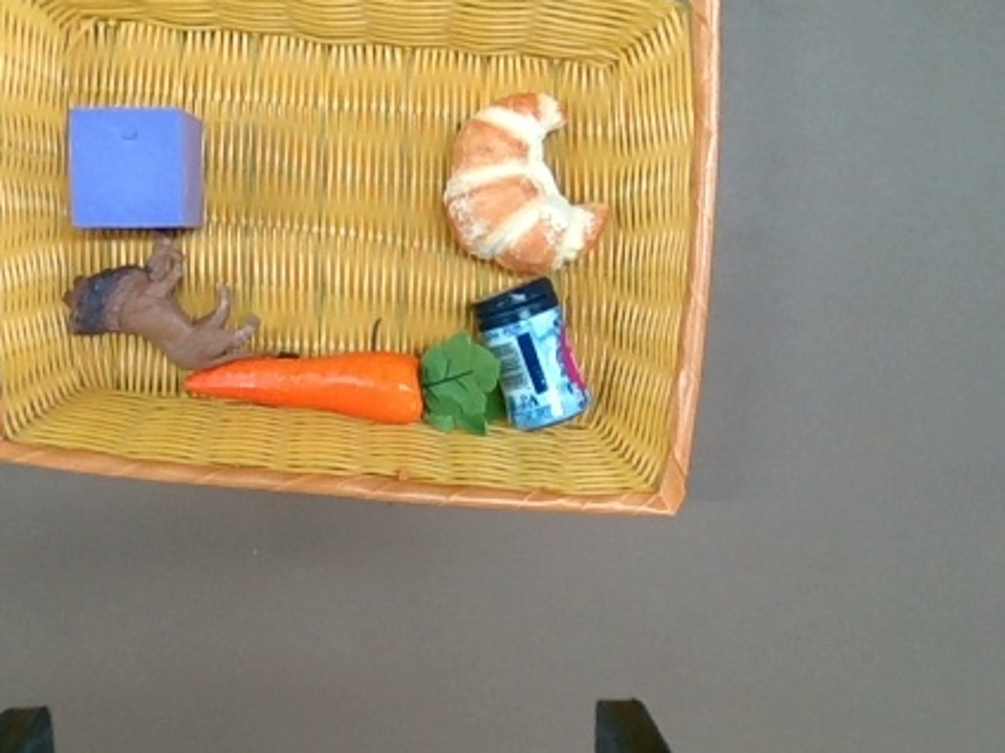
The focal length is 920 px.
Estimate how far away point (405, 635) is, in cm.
58.1
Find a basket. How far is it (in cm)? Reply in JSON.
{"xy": [333, 62], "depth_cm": 53.2}
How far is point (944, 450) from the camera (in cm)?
55.1
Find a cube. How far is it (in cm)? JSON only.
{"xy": [134, 157], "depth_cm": 48.6}
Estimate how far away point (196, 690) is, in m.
0.591
